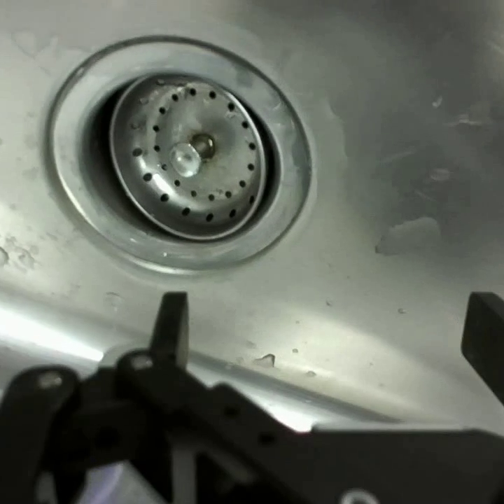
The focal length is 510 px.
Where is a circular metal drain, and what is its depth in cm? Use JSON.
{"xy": [293, 162], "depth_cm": 21.6}
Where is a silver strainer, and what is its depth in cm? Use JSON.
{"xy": [220, 162], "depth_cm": 23.1}
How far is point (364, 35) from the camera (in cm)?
17.8
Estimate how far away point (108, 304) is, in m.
0.28
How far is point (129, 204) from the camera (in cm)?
24.8
